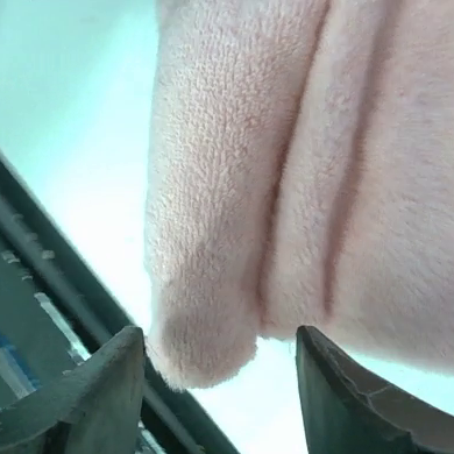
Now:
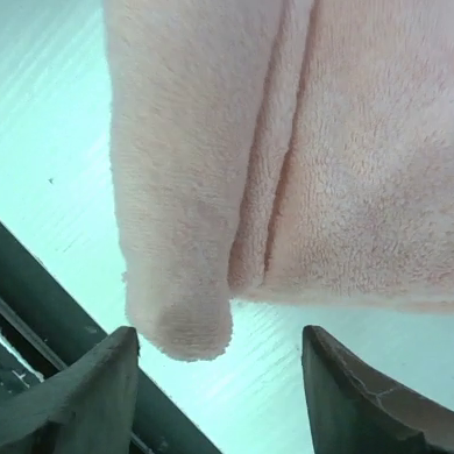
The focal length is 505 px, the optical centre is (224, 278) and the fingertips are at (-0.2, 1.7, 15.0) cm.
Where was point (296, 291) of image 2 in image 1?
[363, 346]
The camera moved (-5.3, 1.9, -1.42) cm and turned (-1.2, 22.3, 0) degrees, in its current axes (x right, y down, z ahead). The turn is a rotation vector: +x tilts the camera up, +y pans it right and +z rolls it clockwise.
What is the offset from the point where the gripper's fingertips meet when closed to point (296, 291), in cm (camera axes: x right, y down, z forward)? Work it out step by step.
Match in image 1: (363, 346)
Lens distortion: small
Corrected for the turn = (363, 346) rotated by (1.2, -22.3, 0) degrees = (163, 333)
Shift in x = 163 - 296 = -133 px
Pixels from centre = 163 - 224 = -61 px
Depth = (focal length * move right - pixels from centre * move ahead) / shift = (505 * (-5.3) - (-61) * (-1.42)) / (-133) = (-2676.5 - 86.62) / (-133) = -2763.12 / (-133) = 20.8 cm
Right of the camera = (x - centre x) * depth / focal length = (296 - 224) * 20.8 / 505 = 3.0 cm
Down from the camera = (y - centre y) * depth / focal length = (291 - 278) * 20.8 / 505 = 0.5 cm
From the fingertips = (right, down, depth) - fingertips = (3.0, 0.5, 20.8) - (-0.2, 1.7, 15.0) = (3.2, -1.2, 5.8) cm
Between the fingers? no
